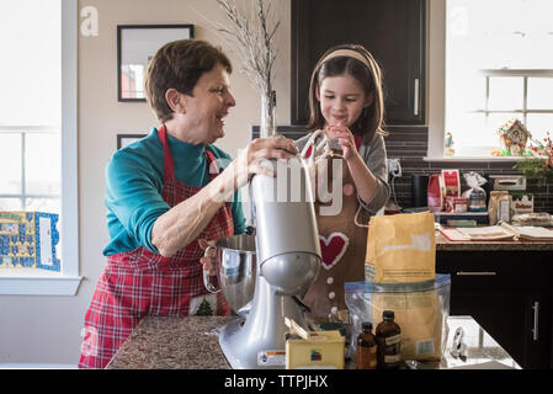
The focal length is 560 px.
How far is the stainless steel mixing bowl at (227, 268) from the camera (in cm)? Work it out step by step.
Opposite edges: (235, 235), (235, 313)
Actual size: about 14.6 cm
Apparent size = 313 - 235 = 78 px
Depth = focal length * actual size / apparent size = 560 * 14.6 / 78 = 104.8 cm
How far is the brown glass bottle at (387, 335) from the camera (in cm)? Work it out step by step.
Opposite edges: (387, 310), (388, 368)
Actual size: about 10.0 cm
Apparent size = sqrt((388 - 387)^2 + (368 - 310)^2) = 58 px
Depth = focal length * actual size / apparent size = 560 * 10.0 / 58 = 96.6 cm
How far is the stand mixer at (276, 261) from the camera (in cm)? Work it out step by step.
Opposite edges: (298, 154), (254, 369)
Actual size: about 34.7 cm
Apparent size = sqrt((298 - 254)^2 + (369 - 154)^2) = 219 px
Depth = focal length * actual size / apparent size = 560 * 34.7 / 219 = 88.7 cm
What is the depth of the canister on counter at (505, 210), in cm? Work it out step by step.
Opposite edges: (504, 195), (504, 222)
Actual size: about 14.8 cm
Apparent size = 222 - 195 = 27 px
Depth = focal length * actual size / apparent size = 560 * 14.8 / 27 = 307.0 cm
